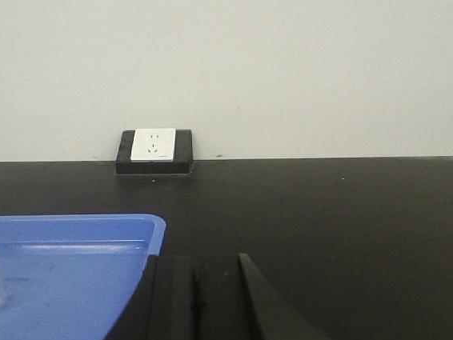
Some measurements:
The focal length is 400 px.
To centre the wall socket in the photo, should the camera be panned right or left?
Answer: left
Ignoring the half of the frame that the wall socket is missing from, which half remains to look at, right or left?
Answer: left
